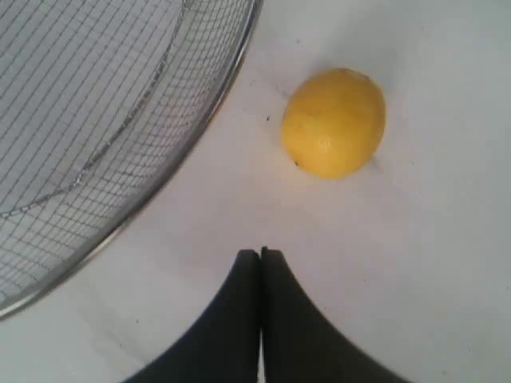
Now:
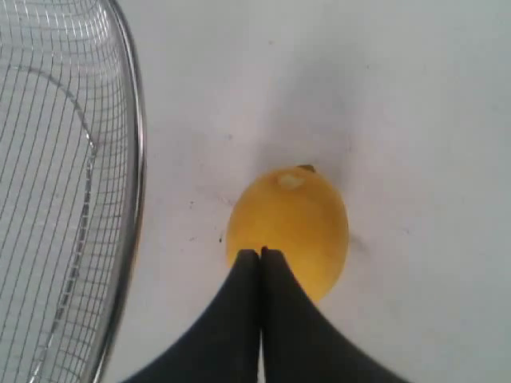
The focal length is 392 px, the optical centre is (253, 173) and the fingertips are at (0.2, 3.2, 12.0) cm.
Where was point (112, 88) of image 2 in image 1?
out of view
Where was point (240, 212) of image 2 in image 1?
[304, 92]
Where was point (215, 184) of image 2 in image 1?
[276, 74]
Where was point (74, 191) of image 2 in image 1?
[163, 31]
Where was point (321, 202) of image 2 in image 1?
[375, 98]
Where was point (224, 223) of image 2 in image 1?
[274, 107]
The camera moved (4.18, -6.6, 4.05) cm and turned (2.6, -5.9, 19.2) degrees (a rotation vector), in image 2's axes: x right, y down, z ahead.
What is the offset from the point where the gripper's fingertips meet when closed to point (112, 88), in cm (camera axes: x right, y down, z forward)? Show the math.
In image 1: out of view, so can't triangulate
Depth by eye ≈ 22.9 cm
Right of the camera = (x − centre x) × depth / focal length = (112 − 253) × 22.9 / 392 = -8.2 cm
Down from the camera = (y − centre y) × depth / focal length = (88 − 173) × 22.9 / 392 = -5.0 cm
From the fingertips = (right, down, depth) − fingertips = (-8.2, -5.0, 22.9) − (0.2, 3.2, 12.0) = (-8.4, -8.2, 10.9) cm
Would the fingertips close on that exact spot? no
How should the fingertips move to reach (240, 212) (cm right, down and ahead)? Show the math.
In image 1: (304, 92)
Lens distortion: small
Without the rotation = (304, 92) rotated by (-2.6, 5.9, -19.2) degrees = (317, 90)
Disparity in y = 90 − 212 = -122 px
Pixels from centre = 90 − 173 = -83 px
Depth = (focal length × move down − pixels from centre × move ahead) / disparity = (392 × (-6.6) − (-83) × 4.05) / (-122) = (-2587.2 − (-336.15)) / (-122) = -2251.05 / (-122) = 18.5 cm
Right of the camera = (x − centre x) × depth / focal length = (240 − 253) × 18.5 / 392 = -0.6 cm
Down from the camera = (y − centre y) × depth / focal length = (212 − 173) × 18.5 / 392 = 1.8 cm
From the fingertips = (right, down, depth) − fingertips = (-0.6, 1.8, 18.5) − (0.2, 3.2, 12.0) = (-0.8, -1.4, 6.5) cm
Would the fingertips close on that exact spot? no
